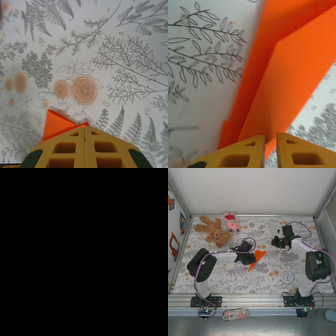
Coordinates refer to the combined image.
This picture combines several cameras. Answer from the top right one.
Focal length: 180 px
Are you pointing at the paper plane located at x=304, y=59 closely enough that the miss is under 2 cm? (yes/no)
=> No
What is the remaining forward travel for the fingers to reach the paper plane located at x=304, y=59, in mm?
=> 18 mm
